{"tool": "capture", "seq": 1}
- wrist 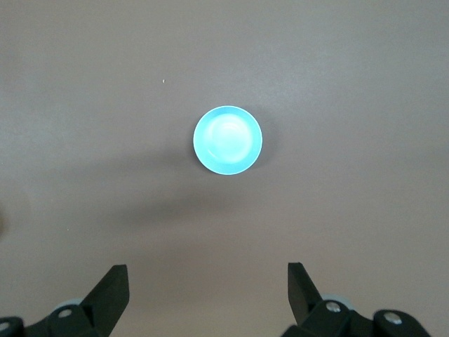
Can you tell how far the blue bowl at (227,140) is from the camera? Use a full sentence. The camera sees the blue bowl at (227,140) at a depth of 51.3 cm.
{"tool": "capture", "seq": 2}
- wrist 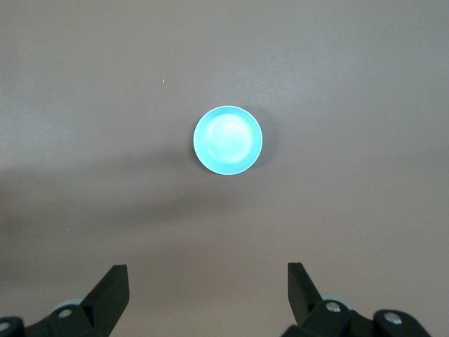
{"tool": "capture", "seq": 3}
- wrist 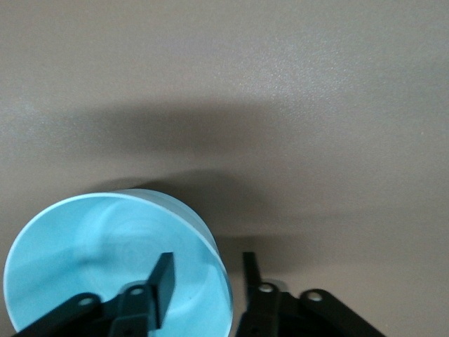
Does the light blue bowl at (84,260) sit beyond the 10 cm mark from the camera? yes
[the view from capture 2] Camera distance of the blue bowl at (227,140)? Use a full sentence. From the lens, the blue bowl at (227,140) is about 51.2 cm away.
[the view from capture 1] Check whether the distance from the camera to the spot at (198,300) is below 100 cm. yes
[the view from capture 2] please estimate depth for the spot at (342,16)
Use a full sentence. In camera coordinates, the spot at (342,16) has a depth of 47.2 cm.
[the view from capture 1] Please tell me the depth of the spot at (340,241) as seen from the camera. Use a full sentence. From the lens, the spot at (340,241) is about 54.9 cm away.
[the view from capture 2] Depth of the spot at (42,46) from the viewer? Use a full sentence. The spot at (42,46) has a depth from the camera of 48.8 cm.
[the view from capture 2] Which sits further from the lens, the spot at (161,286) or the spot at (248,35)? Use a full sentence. Between the spot at (161,286) and the spot at (248,35), the one that lies farther from the camera is the spot at (161,286).
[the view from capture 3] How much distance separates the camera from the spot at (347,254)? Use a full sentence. The spot at (347,254) has a depth from the camera of 17.6 cm.
